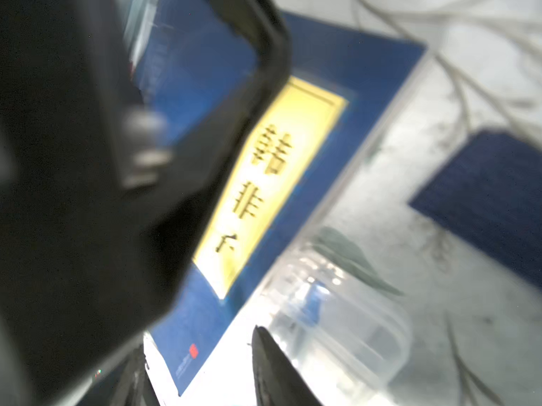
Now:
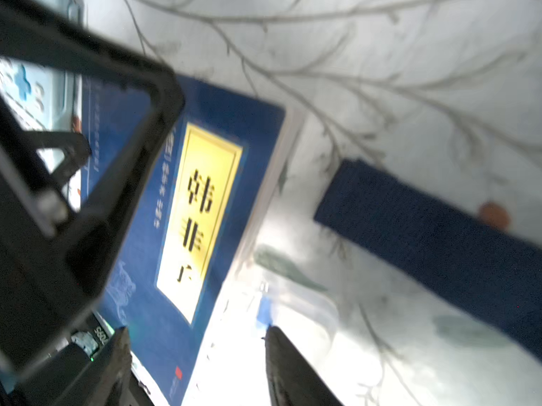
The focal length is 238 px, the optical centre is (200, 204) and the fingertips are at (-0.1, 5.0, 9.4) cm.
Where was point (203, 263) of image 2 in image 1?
[255, 234]
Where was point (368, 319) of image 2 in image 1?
[456, 342]
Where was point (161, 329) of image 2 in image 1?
[182, 301]
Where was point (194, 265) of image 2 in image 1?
[242, 235]
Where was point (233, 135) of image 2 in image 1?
[334, 84]
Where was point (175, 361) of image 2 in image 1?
[193, 337]
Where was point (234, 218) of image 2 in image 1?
[310, 186]
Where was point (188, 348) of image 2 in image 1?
[212, 325]
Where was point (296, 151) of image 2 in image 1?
[403, 117]
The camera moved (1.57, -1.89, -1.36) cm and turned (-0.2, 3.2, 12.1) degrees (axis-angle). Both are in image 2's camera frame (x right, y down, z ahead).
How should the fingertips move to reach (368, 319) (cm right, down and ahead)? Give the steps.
In image 1: (456, 342)
Lens distortion: small
Without the rotation = (456, 342) rotated by (0.2, -3.2, -12.1) degrees = (450, 281)
Parallax in x = 450 − 368 = 82 px
Pixels from centre = 450 − 200 = 250 px
Depth = (focal length × move right − pixels from centre × move ahead) / parallax = (238 × 1.57 − 250 × (-1.36)) / 82 = (373.66 − (-340)) / 82 = 713.66 / 82 = 8.7 cm
Right of the camera ≈ 6.2 cm
Down from the camera ≈ 4.0 cm
From the fingertips = (right, down, depth) − fingertips = (6.2, 4.0, 8.7) − (-0.1, 5.0, 9.4) = (6.3, -1.0, -0.7) cm
Between the fingers? no
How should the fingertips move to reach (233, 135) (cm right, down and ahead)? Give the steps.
In image 1: (334, 84)
Lens distortion: small
Without the rotation = (334, 84) rotated by (0.2, -3.2, -12.1) degrees = (290, 63)
Parallax in y = 63 − 135 = -72 px
Pixels from centre = 63 − 204 = -141 px
Depth = (focal length × move down − pixels from centre × move ahead) / parallax = (238 × (-1.89) − (-141) × (-1.36)) / (-72) = (-449.82 − 191.76) / (-72) = -641.58 / (-72) = 8.9 cm
Right of the camera ≈ 1.2 cm
Down from the camera ≈ -2.4 cm
From the fingertips = (right, down, depth) − fingertips = (1.2, -2.4, 8.9) − (-0.1, 5.0, 9.4) = (1.3, -7.4, -0.5) cm
Between the fingers? no
